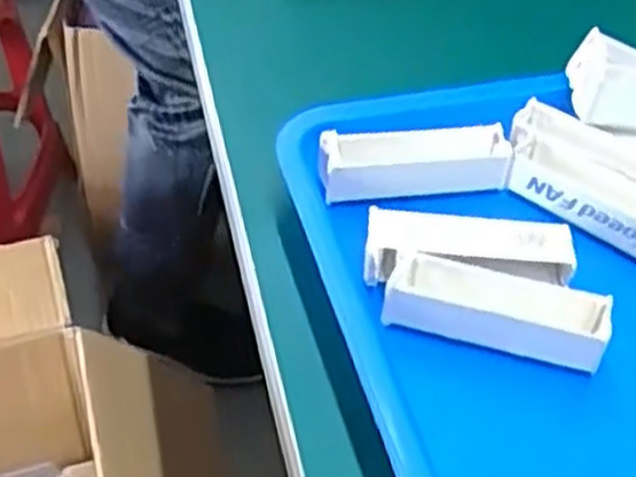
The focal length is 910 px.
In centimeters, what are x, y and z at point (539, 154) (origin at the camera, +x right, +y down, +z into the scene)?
(12.4, -4.7, 50.2)

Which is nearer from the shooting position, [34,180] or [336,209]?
[336,209]

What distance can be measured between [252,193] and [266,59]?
12.2 centimetres

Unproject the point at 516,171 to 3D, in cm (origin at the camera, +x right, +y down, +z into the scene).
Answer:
(11.0, -3.7, 49.9)

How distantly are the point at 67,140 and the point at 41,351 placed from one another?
0.720m

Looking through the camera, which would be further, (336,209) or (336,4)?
(336,4)

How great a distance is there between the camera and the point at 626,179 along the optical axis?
490mm

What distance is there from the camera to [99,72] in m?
1.293

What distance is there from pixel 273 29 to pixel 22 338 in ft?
1.144

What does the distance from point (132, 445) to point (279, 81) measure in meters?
0.377

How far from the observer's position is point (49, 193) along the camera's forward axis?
154.6 centimetres

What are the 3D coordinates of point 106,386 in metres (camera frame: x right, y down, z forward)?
(-0.196, 0.136, 0.870)

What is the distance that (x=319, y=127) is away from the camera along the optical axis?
491 mm

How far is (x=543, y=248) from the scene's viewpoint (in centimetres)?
44.7

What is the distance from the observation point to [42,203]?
5.127ft

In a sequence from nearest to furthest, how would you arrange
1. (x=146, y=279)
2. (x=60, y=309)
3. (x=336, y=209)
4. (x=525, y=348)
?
(x=525, y=348)
(x=336, y=209)
(x=60, y=309)
(x=146, y=279)

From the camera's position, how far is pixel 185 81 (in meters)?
1.061

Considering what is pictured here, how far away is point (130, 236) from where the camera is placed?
125.5 centimetres

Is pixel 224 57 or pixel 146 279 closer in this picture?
pixel 224 57

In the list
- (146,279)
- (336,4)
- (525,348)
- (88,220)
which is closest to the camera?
(525,348)

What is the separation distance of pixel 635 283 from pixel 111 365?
0.536m

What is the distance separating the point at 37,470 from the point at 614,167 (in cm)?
69.6

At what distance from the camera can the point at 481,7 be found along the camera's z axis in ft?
2.492
